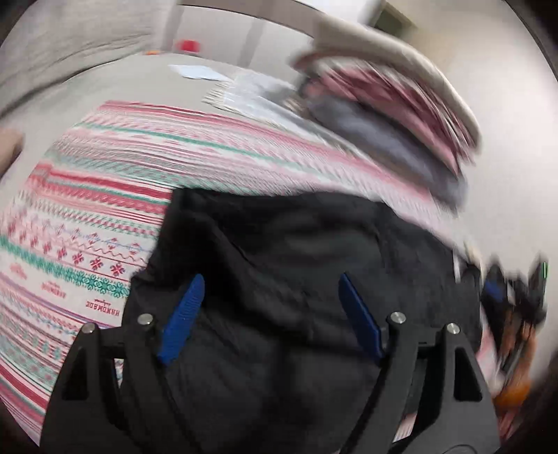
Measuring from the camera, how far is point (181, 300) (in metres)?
0.086

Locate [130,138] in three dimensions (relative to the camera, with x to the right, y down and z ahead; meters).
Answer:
(-0.265, -0.160, 0.319)

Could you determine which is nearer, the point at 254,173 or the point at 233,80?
the point at 254,173

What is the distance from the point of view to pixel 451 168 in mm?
607

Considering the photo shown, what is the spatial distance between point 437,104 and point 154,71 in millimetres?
1022

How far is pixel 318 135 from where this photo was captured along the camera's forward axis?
597 mm

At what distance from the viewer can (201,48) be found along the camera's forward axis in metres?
1.374

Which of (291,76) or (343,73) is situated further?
(291,76)

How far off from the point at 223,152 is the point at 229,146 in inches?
1.07

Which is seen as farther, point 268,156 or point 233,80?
point 233,80

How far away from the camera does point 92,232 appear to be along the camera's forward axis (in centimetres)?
20.3

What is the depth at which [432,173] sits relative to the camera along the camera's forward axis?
2.120 ft

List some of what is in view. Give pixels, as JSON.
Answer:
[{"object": "black puffy jacket", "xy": [296, 272]}]

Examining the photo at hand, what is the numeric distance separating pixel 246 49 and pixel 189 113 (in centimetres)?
162.4

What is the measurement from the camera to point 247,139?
0.436 metres

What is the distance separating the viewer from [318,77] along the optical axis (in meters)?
0.552

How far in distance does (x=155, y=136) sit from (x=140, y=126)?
0.054 metres

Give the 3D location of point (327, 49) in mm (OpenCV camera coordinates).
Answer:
(183, -569, 514)
